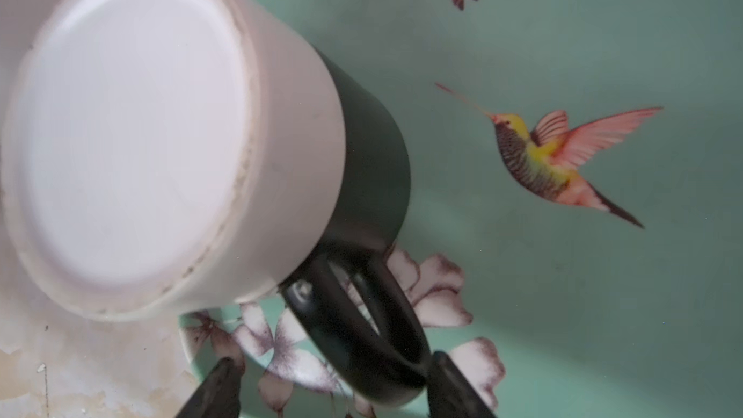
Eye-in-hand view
### With the wrist camera held in place, toward which side should the mug at pixel (206, 167) be moved to centre it horizontally in the image?
Right

### Taking the green tray at pixel (679, 6) as the fixed target, in which direction, right or left, must the mug at pixel (206, 167) travel within the frame?
Right

### Is the mug at pixel (206, 167) farther from the camera or closer to it than the green tray at pixel (679, 6)?
Closer

### Looking at the picture, is the green tray at pixel (679, 6) down or up from the mug at pixel (206, 167)? Just say which.
Up

